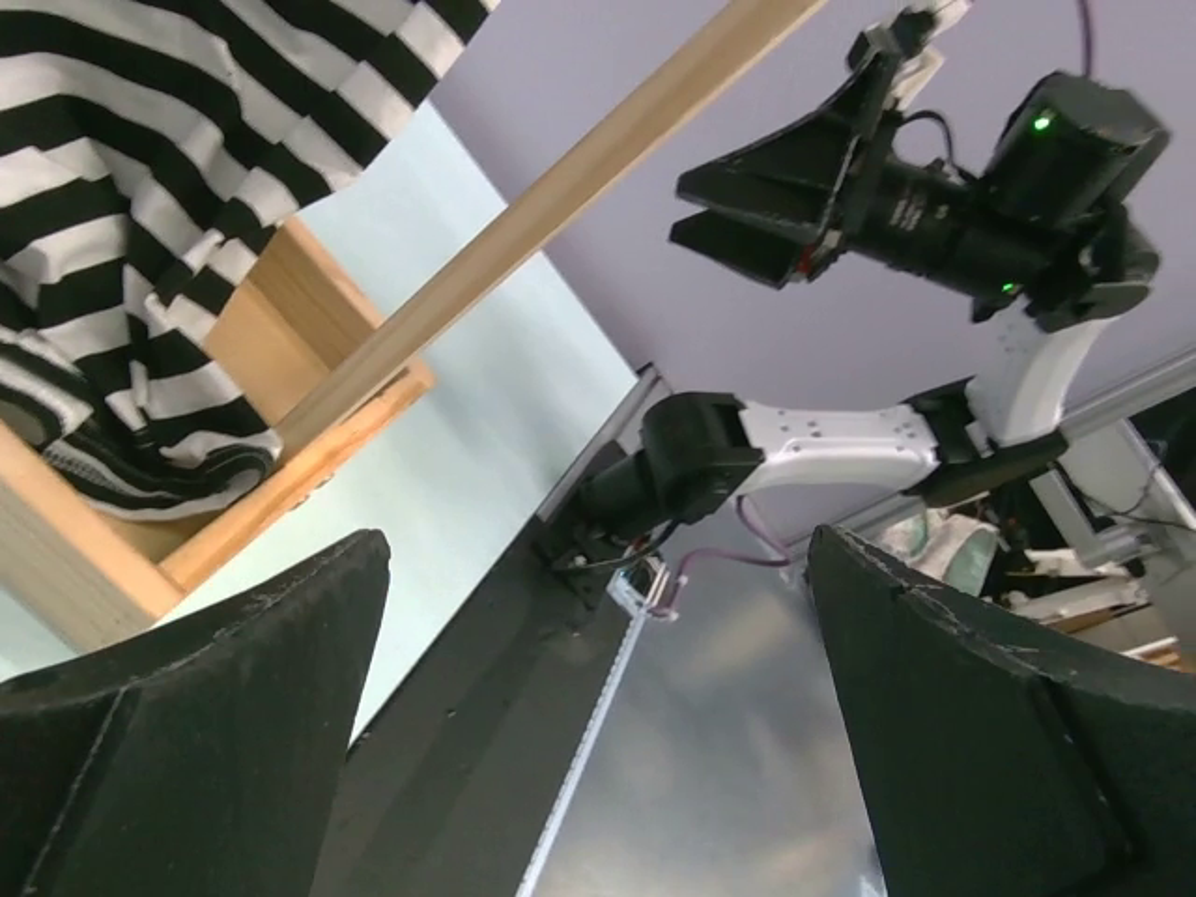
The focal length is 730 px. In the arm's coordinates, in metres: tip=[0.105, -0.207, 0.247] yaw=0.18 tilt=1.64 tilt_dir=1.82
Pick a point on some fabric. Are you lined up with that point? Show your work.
Fabric: pixel (172, 126)
Where the gripper would land if it went straight down: (105, 822)
Offset right in the picture ≈ -0.125 m (measured in the arm's xy plane; from this camera angle, the point appears right of the landing spot)
Offset up in the picture ≈ 0.257 m
Picture right, in the arm's axes = (cos(yaw), sin(yaw)) = (cos(0.18), sin(0.18)) = (0.984, 0.179)
Picture up, in the arm's axes = (-sin(yaw), cos(yaw)) = (-0.179, 0.984)
Move = offset right · picture right + offset up · picture up = -0.125 · (0.984, 0.179) + 0.257 · (-0.179, 0.984) = (-0.169, 0.231) m
New position = tip + move = (0.105, -0.207) + (-0.169, 0.231) = (-0.064, 0.024) m
Distance to move = √((-0.169)² + 0.231²) = 0.286 m
Lined up (within 0.02 m)? 0.286 ≥ 0.02, so no
